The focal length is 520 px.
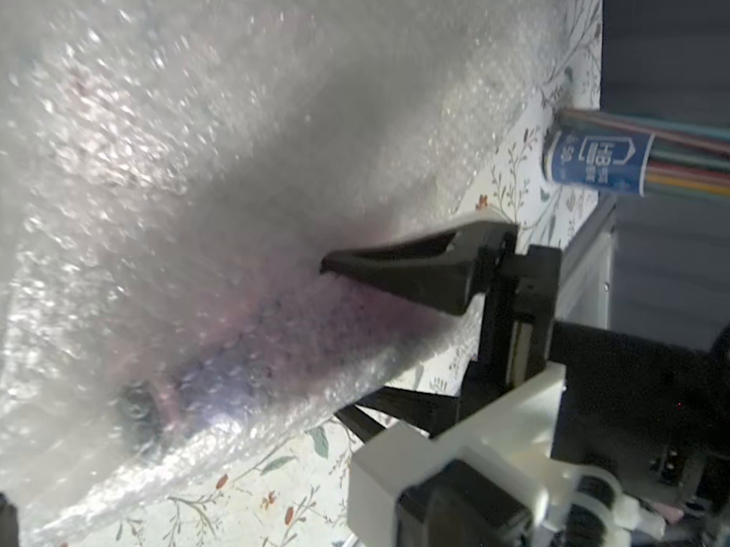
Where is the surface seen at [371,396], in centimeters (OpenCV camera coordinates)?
(0.0, 6.2, 30.2)

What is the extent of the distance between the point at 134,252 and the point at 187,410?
7.8 centimetres

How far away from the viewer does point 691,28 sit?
2.001 ft

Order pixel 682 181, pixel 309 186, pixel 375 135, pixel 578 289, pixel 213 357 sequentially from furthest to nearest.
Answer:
pixel 578 289 > pixel 682 181 > pixel 375 135 > pixel 309 186 > pixel 213 357

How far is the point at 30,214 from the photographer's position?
6.14 inches

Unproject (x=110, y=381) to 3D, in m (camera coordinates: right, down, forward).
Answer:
(-0.104, 0.043, 0.199)

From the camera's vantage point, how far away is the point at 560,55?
1.653 feet

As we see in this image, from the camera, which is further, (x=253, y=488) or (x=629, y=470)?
(x=253, y=488)

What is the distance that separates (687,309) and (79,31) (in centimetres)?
79.9

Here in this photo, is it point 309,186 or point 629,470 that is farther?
point 309,186

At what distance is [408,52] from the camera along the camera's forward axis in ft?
1.047

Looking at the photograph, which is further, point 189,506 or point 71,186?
point 189,506

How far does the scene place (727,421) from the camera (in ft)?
0.726

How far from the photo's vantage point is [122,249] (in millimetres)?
189

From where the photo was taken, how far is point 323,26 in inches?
10.03

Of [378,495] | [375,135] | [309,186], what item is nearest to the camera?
[378,495]

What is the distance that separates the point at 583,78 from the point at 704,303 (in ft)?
1.143

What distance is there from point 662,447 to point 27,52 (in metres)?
0.252

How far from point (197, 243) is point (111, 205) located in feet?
0.153

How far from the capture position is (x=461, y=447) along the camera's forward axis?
0.181m

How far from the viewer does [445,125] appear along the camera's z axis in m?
0.373

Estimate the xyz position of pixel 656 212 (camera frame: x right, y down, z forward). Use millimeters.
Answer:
(326, -73, 734)

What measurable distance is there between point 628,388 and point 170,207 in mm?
184
